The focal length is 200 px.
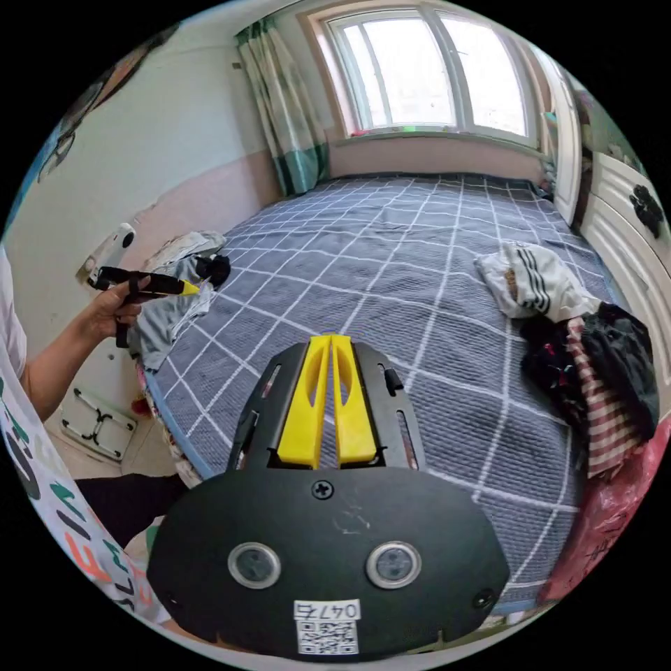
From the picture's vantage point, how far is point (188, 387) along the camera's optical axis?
477mm

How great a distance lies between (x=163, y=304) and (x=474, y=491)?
3.798 feet

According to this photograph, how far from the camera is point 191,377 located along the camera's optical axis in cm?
49.9

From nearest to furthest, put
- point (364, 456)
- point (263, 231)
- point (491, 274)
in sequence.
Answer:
point (364, 456) → point (491, 274) → point (263, 231)

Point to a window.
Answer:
[426,69]

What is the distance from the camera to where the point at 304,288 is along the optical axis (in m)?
0.63

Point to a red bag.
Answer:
(615, 510)

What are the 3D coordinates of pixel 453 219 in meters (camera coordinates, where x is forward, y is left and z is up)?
(0.726, -0.552, 0.562)

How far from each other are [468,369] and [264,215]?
177.7 centimetres

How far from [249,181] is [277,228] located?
3.369 ft

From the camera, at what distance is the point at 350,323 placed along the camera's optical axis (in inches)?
19.46

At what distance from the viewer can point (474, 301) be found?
17.09 inches

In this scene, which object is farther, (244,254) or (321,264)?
(244,254)

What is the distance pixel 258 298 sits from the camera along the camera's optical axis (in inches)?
25.90

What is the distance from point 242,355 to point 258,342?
5.8 cm

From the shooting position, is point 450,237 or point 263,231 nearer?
point 450,237

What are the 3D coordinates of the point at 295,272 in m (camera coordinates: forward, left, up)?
(0.702, 0.156, 0.245)

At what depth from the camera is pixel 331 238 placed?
2.649 feet

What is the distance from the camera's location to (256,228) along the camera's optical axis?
3.994 ft
